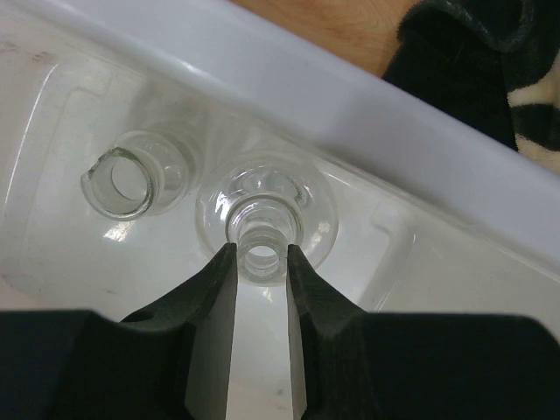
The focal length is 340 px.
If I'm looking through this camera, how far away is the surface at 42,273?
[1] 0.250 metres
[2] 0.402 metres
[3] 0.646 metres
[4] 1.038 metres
1
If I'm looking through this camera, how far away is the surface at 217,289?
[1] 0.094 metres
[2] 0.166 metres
1
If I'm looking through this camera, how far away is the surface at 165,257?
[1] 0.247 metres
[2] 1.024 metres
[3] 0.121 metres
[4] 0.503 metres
1
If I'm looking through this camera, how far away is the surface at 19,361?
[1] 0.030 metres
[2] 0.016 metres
1
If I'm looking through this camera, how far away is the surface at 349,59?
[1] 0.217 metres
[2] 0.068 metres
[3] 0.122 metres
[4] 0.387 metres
1
